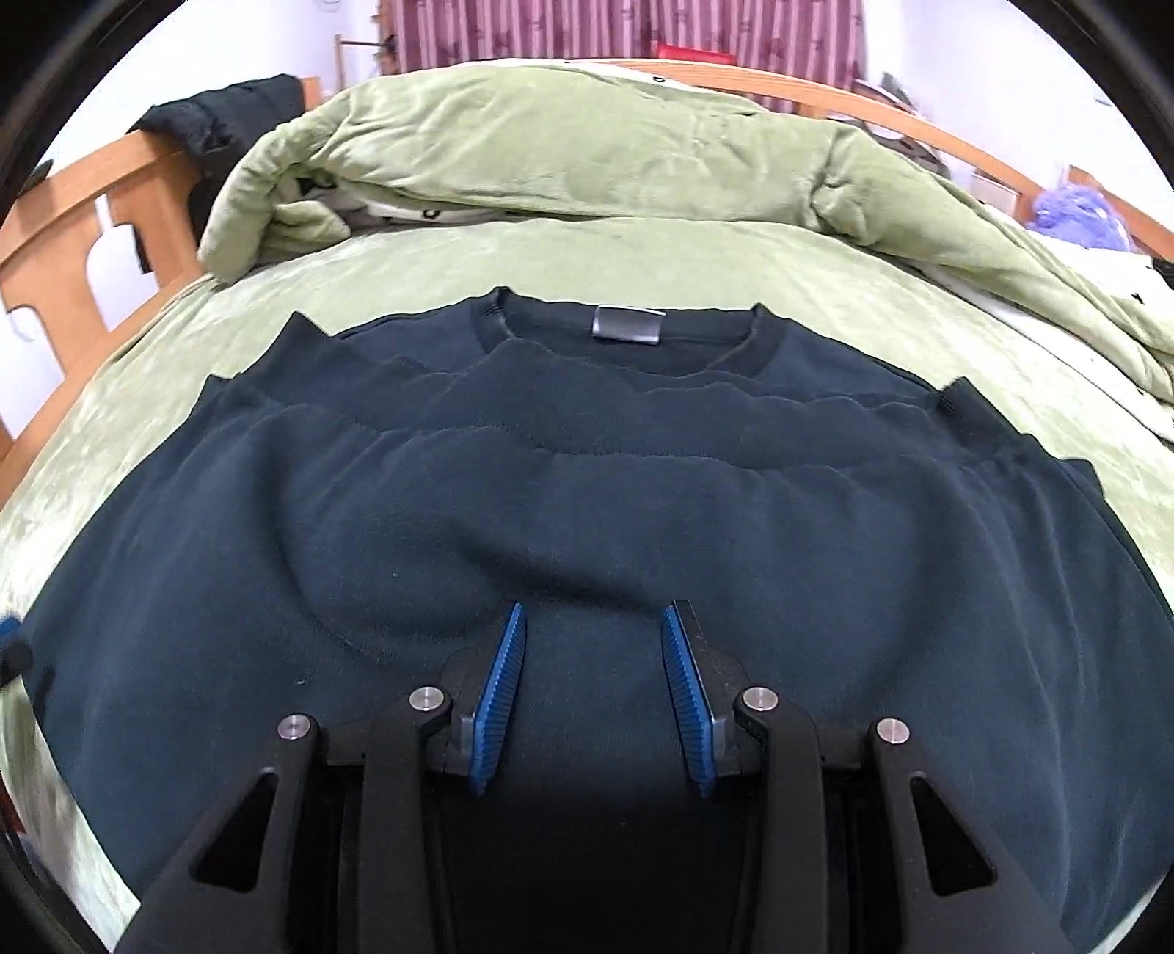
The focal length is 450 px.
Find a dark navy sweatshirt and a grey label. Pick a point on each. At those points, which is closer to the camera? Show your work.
Dark navy sweatshirt: at (587, 500), depth ≈ 13.3 cm
Grey label: at (628, 323), depth ≈ 24.3 cm
Comparison: 13.3 < 24.3
Closer: dark navy sweatshirt
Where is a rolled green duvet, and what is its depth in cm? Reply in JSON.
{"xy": [587, 147], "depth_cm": 43.1}
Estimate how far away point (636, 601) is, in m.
0.116
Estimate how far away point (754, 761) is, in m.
0.066
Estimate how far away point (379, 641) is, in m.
0.110
